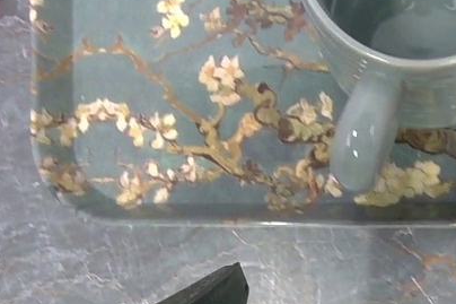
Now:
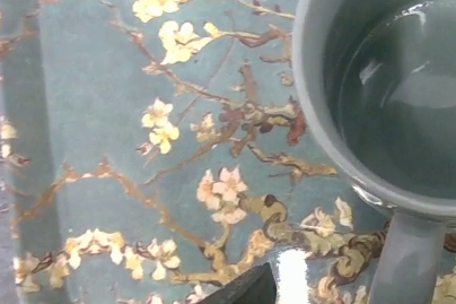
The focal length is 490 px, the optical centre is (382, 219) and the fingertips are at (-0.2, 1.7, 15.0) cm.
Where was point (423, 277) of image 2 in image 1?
[376, 135]
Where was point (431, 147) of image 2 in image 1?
[404, 42]
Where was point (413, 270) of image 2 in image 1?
[368, 127]
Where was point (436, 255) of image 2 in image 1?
[389, 118]
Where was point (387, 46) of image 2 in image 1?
out of view
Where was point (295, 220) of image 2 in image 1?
[282, 108]
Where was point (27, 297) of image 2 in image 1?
[39, 147]
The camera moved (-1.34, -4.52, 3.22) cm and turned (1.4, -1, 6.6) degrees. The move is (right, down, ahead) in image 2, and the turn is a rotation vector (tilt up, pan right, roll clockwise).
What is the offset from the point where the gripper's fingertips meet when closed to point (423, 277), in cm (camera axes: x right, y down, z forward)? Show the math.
Same point in image 1: (376, 135)
Lens distortion: small
With the camera's turn undone = (376, 135) rotated by (-1.4, 1, -6.6) degrees = (376, 148)
Shift in y = 148 − 277 = -129 px
Pixels from centre = 148 − 219 = -71 px
Depth = (focal length × move down − pixels from centre × move ahead) ÷ shift = (490 × (-4.52) − (-71) × 3.22) ÷ (-129) = (-2214.8 − (-228.62)) ÷ (-129) = -1986.18 ÷ (-129) = 15.4 cm
Right of the camera = (x − centre x) × depth ÷ focal length = (423 − 382) × 15.4 ÷ 490 = 1.3 cm
Down from the camera = (y − centre y) × depth ÷ focal length = (277 − 219) × 15.4 ÷ 490 = 1.8 cm
From the fingertips = (right, down, depth) − fingertips = (1.3, 1.8, 15.4) − (-0.2, 1.7, 15.0) = (1.5, 0.1, 0.4) cm
Between the fingers? yes
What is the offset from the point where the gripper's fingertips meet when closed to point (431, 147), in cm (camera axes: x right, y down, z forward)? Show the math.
Same point in image 1: (404, 42)
Lens distortion: small
With the camera's turn undone = (404, 42) rotated by (-1.4, 1, -6.6) degrees = (393, 53)
Shift in y = 53 − 147 = -94 px
Pixels from centre = 53 − 219 = -166 px
Depth = (focal length × move down − pixels from centre × move ahead) ÷ shift = (490 × (-4.52) − (-166) × 3.22) ÷ (-94) = (-2214.8 − (-534.52)) ÷ (-94) = -1680.28 ÷ (-94) = 17.9 cm
Right of the camera = (x − centre x) × depth ÷ focal length = (431 − 382) × 17.9 ÷ 490 = 1.8 cm
Down from the camera = (y − centre y) × depth ÷ focal length = (147 − 219) × 17.9 ÷ 490 = -2.6 cm
From the fingertips = (right, down, depth) − fingertips = (1.8, -2.6, 17.9) − (-0.2, 1.7, 15.0) = (2.0, -4.3, 2.9) cm
Between the fingers? no
